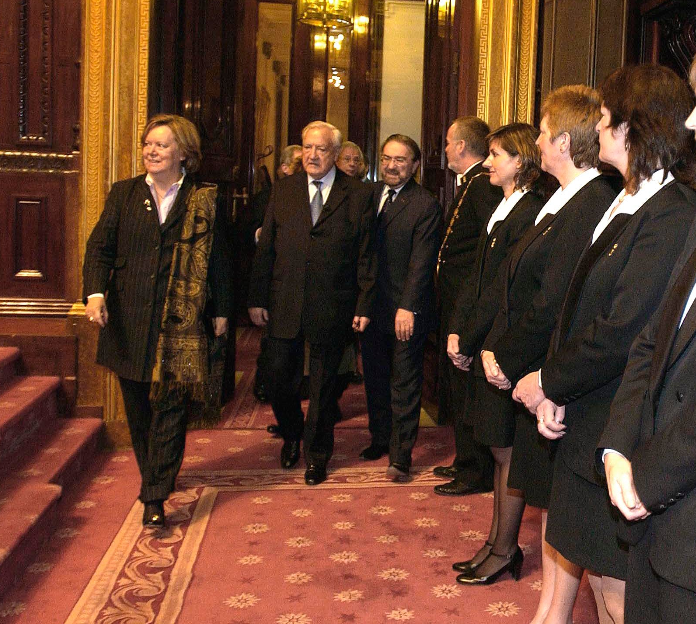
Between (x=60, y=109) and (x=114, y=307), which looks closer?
(x=114, y=307)

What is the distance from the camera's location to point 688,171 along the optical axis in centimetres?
216

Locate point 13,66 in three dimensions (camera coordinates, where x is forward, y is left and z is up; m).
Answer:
(5.22, 1.86, 1.36)

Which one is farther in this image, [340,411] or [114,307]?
[340,411]

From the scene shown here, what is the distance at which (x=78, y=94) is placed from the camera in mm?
5274

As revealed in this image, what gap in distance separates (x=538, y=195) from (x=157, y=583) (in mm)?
1954

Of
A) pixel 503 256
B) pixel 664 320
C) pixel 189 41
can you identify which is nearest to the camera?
pixel 664 320

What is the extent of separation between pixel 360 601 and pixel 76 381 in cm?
248

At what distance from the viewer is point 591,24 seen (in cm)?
464

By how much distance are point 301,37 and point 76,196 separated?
16.8 ft

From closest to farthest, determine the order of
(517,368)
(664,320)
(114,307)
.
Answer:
1. (664,320)
2. (517,368)
3. (114,307)

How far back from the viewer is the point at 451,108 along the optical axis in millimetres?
5949

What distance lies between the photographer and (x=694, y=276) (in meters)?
1.68

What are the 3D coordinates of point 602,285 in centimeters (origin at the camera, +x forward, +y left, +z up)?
(221, -60, 6)

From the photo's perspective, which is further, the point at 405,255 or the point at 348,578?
the point at 405,255

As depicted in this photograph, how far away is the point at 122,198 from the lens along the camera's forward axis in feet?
13.2

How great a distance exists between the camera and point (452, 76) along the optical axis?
5.96m

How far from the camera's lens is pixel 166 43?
5342 mm

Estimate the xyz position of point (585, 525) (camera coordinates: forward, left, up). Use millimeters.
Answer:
(2163, -552, -497)

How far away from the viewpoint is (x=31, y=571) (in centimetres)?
343

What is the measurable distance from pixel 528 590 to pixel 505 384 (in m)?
0.95

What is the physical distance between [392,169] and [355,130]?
536 cm

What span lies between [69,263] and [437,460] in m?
2.33
